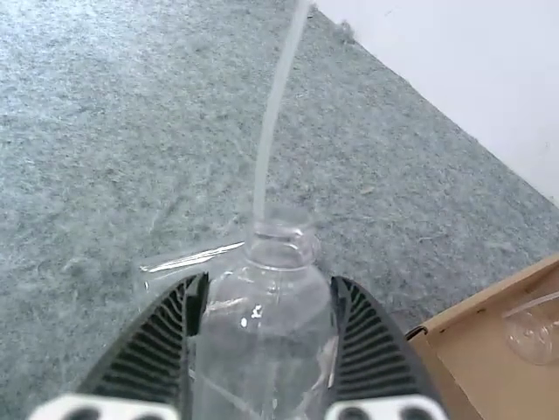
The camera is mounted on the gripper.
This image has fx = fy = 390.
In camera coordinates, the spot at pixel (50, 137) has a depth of 26.5 centimeters.
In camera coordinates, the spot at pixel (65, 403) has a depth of 7.2 centimeters.
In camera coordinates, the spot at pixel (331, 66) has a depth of 41.1 centimeters.
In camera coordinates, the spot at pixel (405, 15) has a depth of 42.5 centimeters.
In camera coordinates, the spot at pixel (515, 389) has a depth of 24.8 centimeters.
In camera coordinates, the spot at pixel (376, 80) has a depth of 41.6 centimeters.
